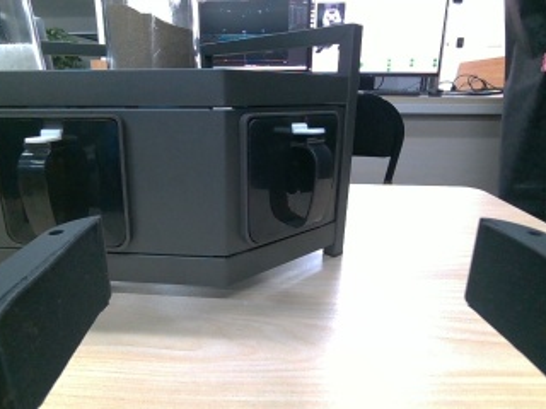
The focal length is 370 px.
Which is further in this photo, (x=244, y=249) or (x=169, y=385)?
(x=244, y=249)

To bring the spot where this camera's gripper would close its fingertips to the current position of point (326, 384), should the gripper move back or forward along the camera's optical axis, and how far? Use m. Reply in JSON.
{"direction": "forward", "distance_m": 0.046}

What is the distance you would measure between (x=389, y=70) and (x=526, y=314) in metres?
1.866

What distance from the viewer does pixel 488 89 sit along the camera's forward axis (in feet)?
5.737

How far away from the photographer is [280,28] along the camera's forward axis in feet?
5.832

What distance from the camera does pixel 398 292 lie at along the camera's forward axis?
237 millimetres

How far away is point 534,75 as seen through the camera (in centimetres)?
118.3

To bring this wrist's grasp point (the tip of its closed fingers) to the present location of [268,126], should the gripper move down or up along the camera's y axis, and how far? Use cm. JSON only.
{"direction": "up", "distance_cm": 4.9}

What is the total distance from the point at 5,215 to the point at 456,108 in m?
1.638

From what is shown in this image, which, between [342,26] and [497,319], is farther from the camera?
[342,26]

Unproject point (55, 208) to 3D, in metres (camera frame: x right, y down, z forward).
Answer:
(-0.109, 0.002, 0.180)

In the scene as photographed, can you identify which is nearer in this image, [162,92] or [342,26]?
[162,92]

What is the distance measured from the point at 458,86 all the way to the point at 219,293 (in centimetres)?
200.5

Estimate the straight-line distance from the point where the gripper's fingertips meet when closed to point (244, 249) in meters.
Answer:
0.104

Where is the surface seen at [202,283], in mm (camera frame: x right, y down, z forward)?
(-40, 45, 209)

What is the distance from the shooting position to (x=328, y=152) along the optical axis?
0.685ft

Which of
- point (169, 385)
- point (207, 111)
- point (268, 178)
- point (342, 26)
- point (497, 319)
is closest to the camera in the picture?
point (497, 319)

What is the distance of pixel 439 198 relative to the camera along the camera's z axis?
450mm

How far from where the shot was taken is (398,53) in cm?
173.2

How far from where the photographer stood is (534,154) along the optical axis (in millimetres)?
1209

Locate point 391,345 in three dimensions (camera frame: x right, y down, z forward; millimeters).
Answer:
(58, 70, 186)

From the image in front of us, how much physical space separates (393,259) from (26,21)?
29.3 cm

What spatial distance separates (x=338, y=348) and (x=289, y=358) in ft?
0.085

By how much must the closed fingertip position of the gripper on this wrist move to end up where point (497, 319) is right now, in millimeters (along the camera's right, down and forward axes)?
(49, 20, -24)

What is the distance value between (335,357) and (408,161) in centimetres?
155.6

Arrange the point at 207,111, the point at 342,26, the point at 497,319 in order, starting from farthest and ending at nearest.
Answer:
the point at 342,26, the point at 207,111, the point at 497,319

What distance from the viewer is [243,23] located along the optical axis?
1.788 m
